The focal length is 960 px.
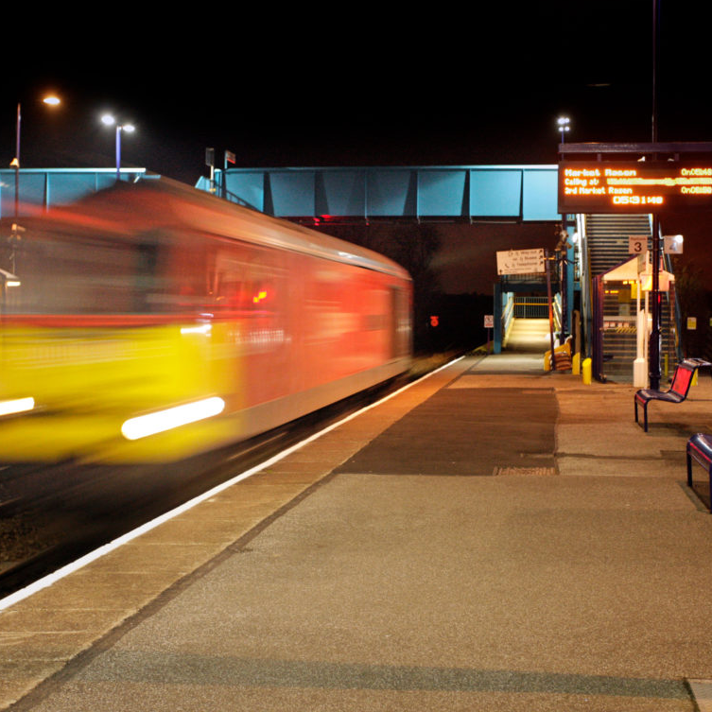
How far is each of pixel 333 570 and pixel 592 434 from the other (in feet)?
25.5

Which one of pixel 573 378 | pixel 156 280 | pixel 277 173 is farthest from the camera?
pixel 277 173

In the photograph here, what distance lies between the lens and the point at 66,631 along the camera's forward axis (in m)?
4.87

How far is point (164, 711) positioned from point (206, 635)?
0.95m

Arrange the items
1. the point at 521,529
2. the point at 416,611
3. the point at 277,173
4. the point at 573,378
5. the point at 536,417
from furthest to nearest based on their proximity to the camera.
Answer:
1. the point at 277,173
2. the point at 573,378
3. the point at 536,417
4. the point at 521,529
5. the point at 416,611

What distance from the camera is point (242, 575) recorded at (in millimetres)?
5953

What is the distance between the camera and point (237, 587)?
569cm

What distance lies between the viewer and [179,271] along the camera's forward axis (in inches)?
368

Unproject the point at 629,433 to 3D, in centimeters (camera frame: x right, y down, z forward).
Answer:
(371, 105, 1311)

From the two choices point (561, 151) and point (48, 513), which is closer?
point (48, 513)

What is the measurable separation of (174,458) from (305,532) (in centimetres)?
329

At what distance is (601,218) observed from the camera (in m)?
38.0

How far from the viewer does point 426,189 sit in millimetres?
36057

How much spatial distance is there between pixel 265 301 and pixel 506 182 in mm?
25552

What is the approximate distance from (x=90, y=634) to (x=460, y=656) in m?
1.83

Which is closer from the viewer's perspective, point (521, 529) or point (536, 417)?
point (521, 529)

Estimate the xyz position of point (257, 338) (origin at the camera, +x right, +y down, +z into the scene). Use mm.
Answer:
(-1151, -201, 11179)

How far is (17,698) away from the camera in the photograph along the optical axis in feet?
13.1

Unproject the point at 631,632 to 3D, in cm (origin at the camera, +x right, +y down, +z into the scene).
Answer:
(139, 139, 490)

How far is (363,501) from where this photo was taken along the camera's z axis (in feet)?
27.4

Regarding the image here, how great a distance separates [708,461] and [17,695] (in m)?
5.81

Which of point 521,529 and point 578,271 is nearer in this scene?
point 521,529

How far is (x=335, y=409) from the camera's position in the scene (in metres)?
18.5
